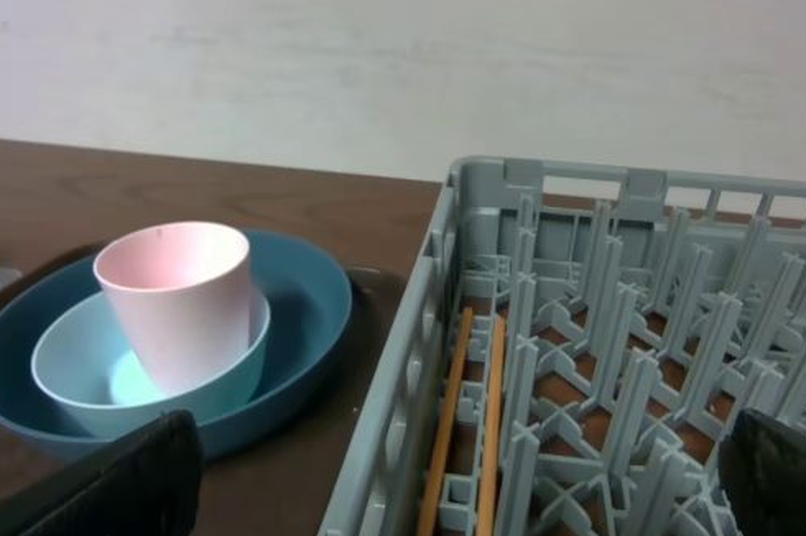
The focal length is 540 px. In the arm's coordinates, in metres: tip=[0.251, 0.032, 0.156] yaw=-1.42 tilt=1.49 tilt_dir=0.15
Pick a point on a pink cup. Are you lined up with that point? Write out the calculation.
Pink cup: at (171, 272)
Going straight down, the gripper lands: below the image
Gap right in the image ≈ -0.167 m
Gap up in the image ≈ 0.205 m
Image right, in the arm's axes = (cos(yaw), sin(yaw)) = (cos(-1.42), sin(-1.42)) = (0.150, -0.989)
Image up, in the arm's axes = (-sin(yaw), cos(yaw)) = (0.989, 0.150)
Move = gap right × image right + gap up × image up = -0.167 × (0.150, -0.989) + 0.205 × (0.989, 0.150) = (0.178, 0.196) m
Goal = tip + move = (0.251, 0.032) + (0.178, 0.196) = (0.429, 0.228) m
Length of the move = √(0.178² + 0.196²) = 0.265 m
Lined up (within 0.02 m)? 0.265 ≥ 0.02, so no
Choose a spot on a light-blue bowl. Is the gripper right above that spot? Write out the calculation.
Light-blue bowl: at (88, 372)
Going straight down, the gripper lands: below the image
Gap right in the image ≈ -0.210 m
Gap up in the image ≈ 0.168 m
Image right, in the arm's axes = (cos(yaw), sin(yaw)) = (cos(-1.42), sin(-1.42)) = (0.150, -0.989)
Image up, in the arm's axes = (-sin(yaw), cos(yaw)) = (0.989, 0.150)
Move = gap right × image right + gap up × image up = -0.210 × (0.150, -0.989) + 0.168 × (0.989, 0.150) = (0.135, 0.233) m
Goal = tip + move = (0.251, 0.032) + (0.135, 0.233) = (0.386, 0.265) m
Length of the move = √(0.135² + 0.233²) = 0.269 m
Lined up (within 0.02 m)? 0.269 ≥ 0.02, so no
